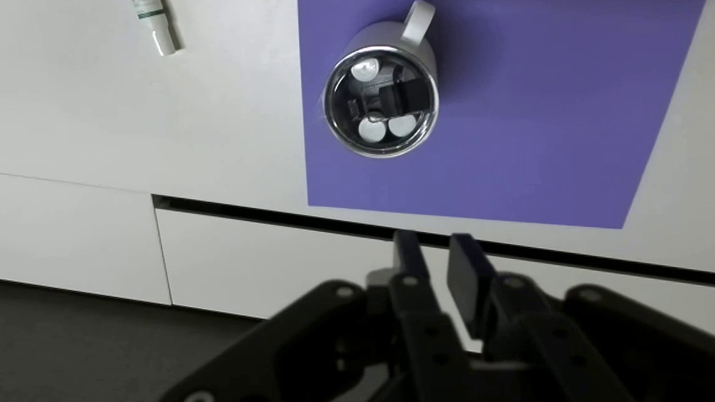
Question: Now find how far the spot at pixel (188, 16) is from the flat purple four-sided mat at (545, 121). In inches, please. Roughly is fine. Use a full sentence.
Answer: The straight-line distance between the flat purple four-sided mat at (545, 121) and the spot at pixel (188, 16) is 13in.

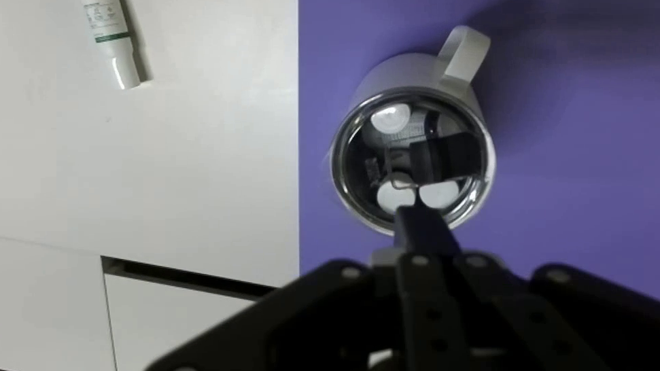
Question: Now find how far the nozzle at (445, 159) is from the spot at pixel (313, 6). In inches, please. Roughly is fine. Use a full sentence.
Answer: The straight-line distance between the spot at pixel (313, 6) and the nozzle at (445, 159) is 6in.

